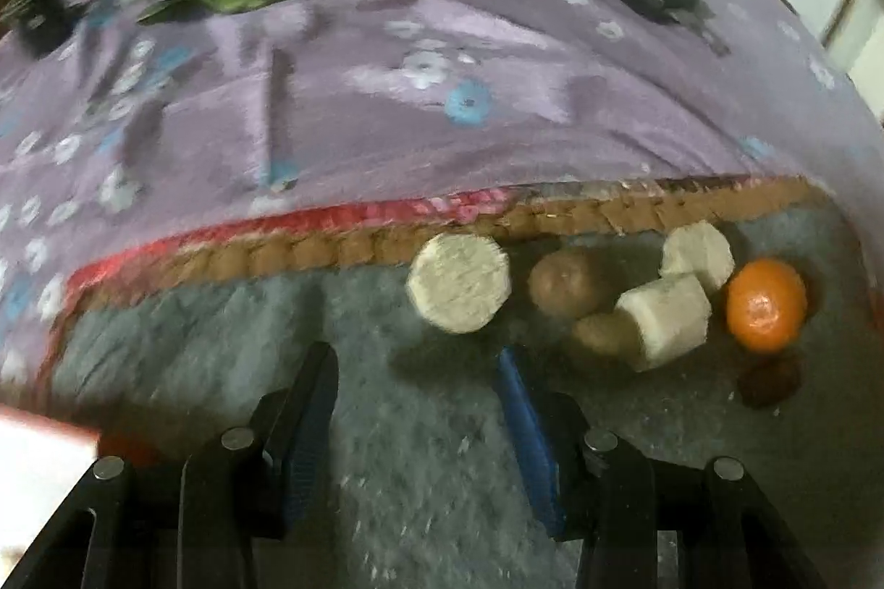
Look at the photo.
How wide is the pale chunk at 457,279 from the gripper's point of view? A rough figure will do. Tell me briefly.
My estimate is 3 cm.
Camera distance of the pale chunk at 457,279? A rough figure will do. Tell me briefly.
Depth: 13 cm.
